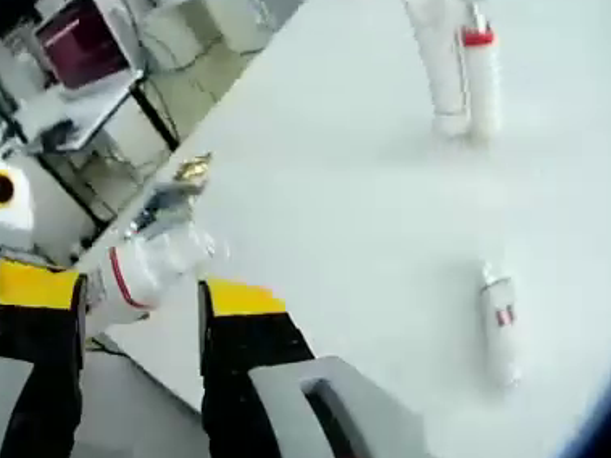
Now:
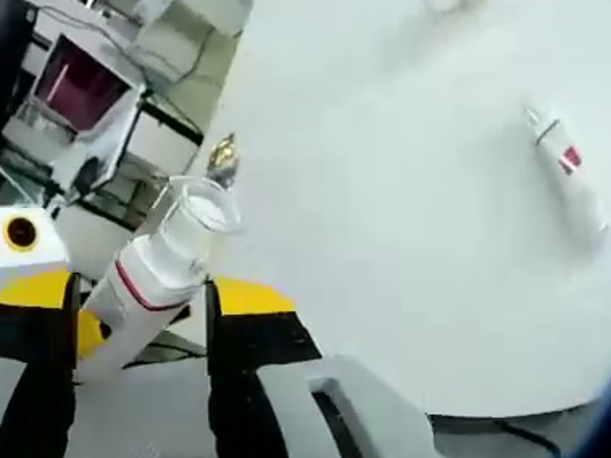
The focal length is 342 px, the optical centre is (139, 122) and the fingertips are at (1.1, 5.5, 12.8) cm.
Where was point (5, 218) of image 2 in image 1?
out of view
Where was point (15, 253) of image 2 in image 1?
out of view
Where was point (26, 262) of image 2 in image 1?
out of view
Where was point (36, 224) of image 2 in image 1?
[15, 185]
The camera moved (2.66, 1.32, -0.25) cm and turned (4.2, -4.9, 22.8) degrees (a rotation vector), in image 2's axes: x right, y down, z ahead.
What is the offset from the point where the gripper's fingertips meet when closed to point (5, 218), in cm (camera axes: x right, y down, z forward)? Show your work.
Match in image 1: out of view, so can't triangulate
Depth ≈ 22.2 cm
Right of the camera ≈ -9.5 cm
Down from the camera ≈ 6.8 cm
Offset = (right, down, depth) - fingertips = (-9.5, 6.8, 22.2) - (1.1, 5.5, 12.8) = (-10.6, 1.3, 9.4) cm
Between the fingers? no
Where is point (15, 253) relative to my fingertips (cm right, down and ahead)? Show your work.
Match in image 1: out of view, so can't triangulate
Depth ≈ 21.2 cm
Right of the camera ≈ -8.5 cm
Down from the camera ≈ 9.1 cm
Offset = (right, down, depth) - fingertips = (-8.5, 9.1, 21.2) - (1.1, 5.5, 12.8) = (-9.6, 3.6, 8.4) cm
Between the fingers? no
